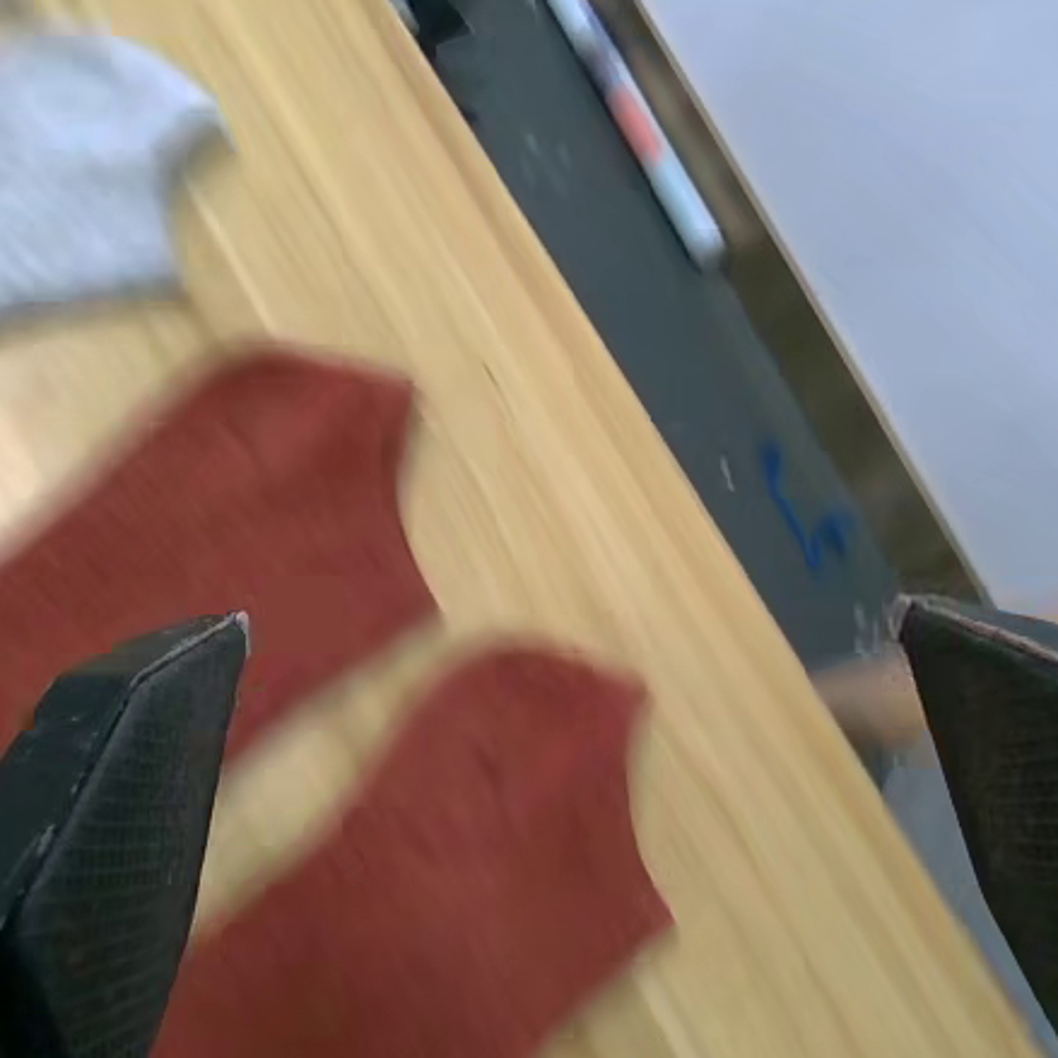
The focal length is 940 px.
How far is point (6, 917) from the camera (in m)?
0.055
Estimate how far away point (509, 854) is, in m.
0.242
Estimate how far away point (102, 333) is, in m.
0.263
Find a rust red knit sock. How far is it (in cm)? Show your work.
Position in the image: (509, 772)
Endpoints: (326, 844), (540, 1042)
Size in pixels = √((540 − 326)² + (1042 − 844)²) = 292 px
Physical size ≈ 7.3 cm
Distance from the camera = focal length × physical size / size in pixels = 940 × 7.3 / 292 = 23.5 cm
